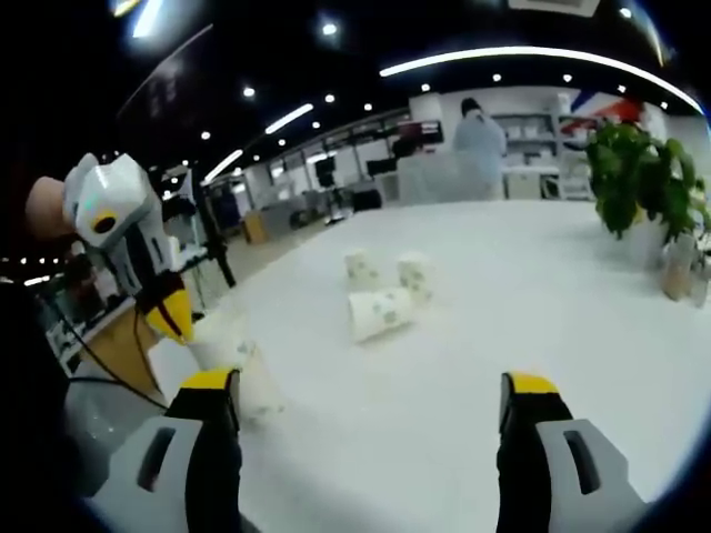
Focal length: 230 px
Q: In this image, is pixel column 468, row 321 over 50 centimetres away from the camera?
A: no
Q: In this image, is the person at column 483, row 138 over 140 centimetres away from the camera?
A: yes
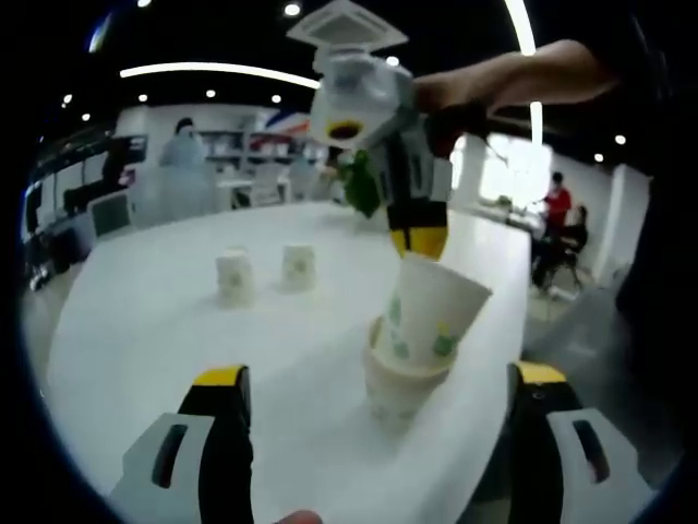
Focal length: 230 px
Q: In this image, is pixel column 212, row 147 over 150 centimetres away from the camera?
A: yes
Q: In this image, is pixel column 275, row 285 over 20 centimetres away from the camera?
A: yes
